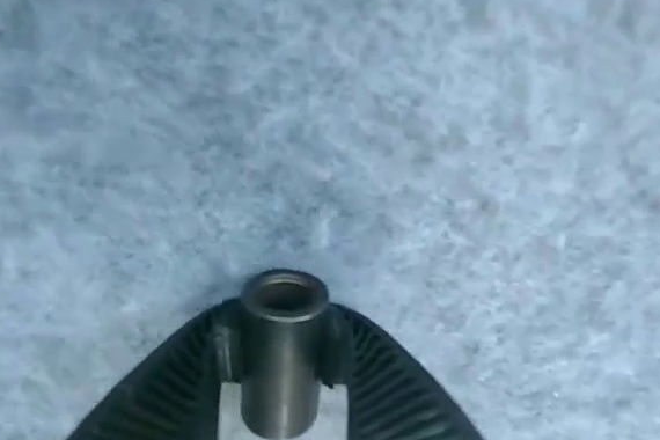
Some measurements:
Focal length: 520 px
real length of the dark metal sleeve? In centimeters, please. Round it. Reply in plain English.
A ruler laid along the dark metal sleeve would read about 4 centimetres.
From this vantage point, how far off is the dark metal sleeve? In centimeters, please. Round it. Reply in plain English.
The range from the camera to the dark metal sleeve is 11 centimetres.
